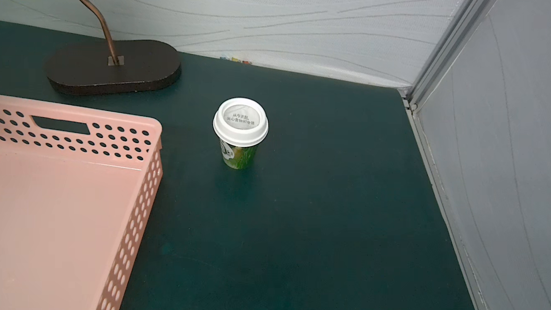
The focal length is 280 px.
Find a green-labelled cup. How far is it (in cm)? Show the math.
Pixel: (239, 118)
Edges: (219, 139), (268, 124)
Apparent span = sqrt((268 - 219)^2 + (139 - 124)^2) = 51 px
True span ≈ 6.6 cm
Distance from the camera = focal length * true span / apparent span = 280 * 6.6 / 51 = 36.2 cm
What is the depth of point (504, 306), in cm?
35.9
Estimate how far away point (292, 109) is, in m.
0.516
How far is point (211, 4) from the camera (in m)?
0.513
